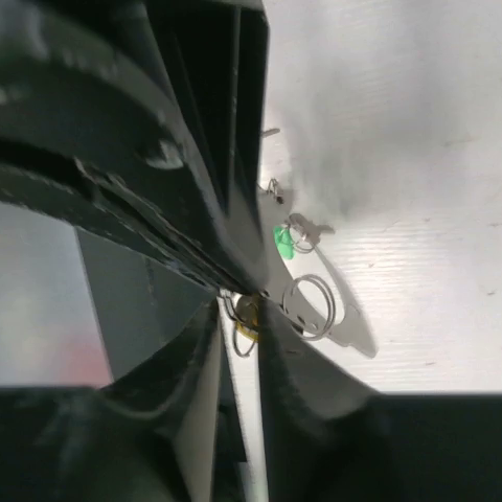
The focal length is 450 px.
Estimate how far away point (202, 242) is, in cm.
11.0
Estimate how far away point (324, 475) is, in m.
0.047
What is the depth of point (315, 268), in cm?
35.9
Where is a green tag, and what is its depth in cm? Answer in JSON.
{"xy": [279, 232], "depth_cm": 35.9}
